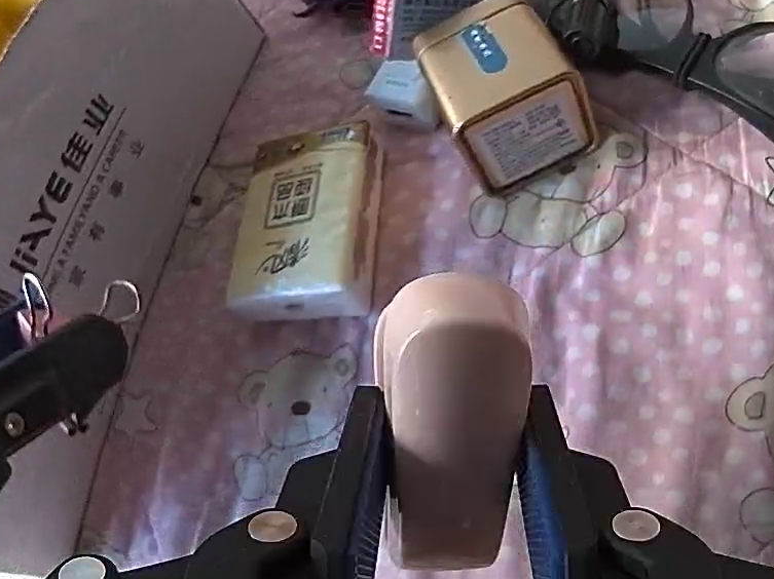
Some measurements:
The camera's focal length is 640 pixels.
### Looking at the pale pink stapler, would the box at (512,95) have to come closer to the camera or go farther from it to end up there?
Closer.

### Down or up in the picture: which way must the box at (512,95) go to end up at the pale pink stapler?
Down.

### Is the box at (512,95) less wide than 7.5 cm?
Yep.

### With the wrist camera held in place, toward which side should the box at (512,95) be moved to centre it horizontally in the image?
Left.

